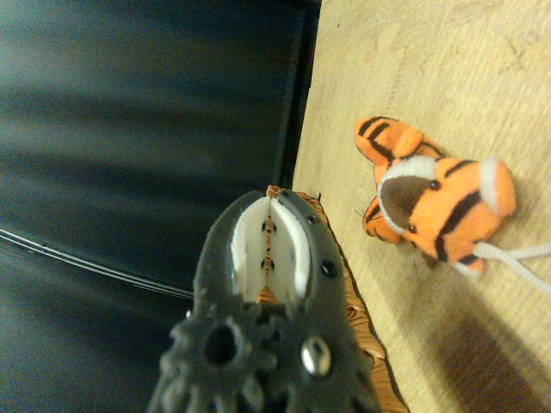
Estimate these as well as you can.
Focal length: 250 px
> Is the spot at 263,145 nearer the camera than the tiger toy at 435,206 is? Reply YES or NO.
NO
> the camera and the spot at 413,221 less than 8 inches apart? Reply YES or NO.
YES
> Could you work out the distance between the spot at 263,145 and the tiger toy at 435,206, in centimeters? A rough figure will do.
42 centimeters
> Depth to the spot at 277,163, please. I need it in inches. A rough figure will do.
19 inches
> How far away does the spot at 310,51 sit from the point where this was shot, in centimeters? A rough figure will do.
48 centimeters
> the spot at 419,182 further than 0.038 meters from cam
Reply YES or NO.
YES
